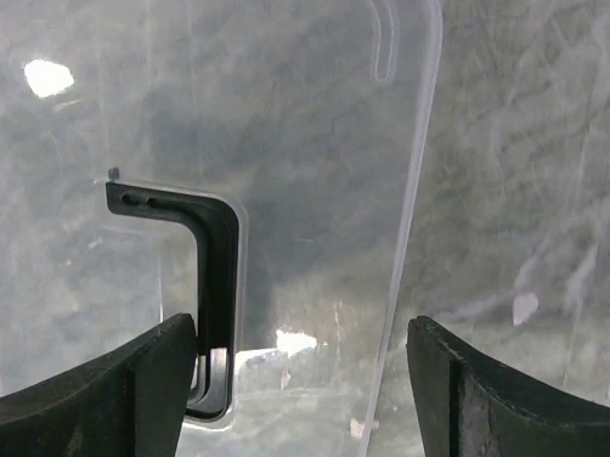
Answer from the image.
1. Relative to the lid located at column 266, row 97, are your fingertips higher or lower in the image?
Lower
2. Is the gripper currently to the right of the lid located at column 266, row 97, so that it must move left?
Yes
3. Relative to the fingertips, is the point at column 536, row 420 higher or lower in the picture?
Lower
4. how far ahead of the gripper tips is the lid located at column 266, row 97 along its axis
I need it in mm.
45 mm
